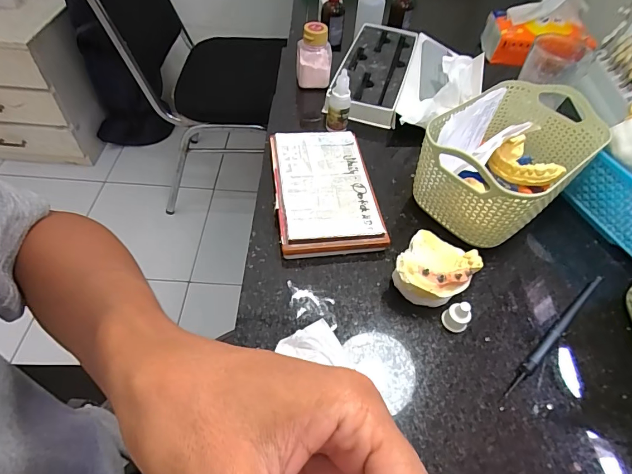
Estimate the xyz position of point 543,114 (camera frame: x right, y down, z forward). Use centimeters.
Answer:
(23.8, -12.8, 39.6)

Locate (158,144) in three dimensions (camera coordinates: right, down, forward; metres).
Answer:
(-0.636, -0.372, 1.529)

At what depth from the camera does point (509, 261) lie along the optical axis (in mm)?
355

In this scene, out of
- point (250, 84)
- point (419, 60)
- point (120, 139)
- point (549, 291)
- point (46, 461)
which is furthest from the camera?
point (120, 139)

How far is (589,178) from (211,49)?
1062mm

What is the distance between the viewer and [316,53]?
0.479m

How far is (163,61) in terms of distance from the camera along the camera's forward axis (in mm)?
1266

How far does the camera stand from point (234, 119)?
41.03 inches

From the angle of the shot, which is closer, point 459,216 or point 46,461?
point 46,461

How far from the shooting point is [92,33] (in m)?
1.169

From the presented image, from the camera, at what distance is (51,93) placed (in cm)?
122.3

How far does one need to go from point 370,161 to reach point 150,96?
2.706 ft

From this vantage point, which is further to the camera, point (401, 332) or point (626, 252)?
point (626, 252)

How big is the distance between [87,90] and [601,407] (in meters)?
1.589

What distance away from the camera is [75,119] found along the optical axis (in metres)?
1.324

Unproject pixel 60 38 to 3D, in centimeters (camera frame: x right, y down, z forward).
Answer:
(-80.2, -62.3, 119.3)

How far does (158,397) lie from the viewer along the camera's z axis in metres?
0.125

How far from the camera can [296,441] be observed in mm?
125

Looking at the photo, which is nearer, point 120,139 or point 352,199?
point 352,199

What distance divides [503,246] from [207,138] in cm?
149.4

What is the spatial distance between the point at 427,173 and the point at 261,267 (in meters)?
0.171

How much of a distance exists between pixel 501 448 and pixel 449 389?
0.154 ft

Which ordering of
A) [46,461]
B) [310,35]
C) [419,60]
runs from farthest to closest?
[419,60] → [310,35] → [46,461]
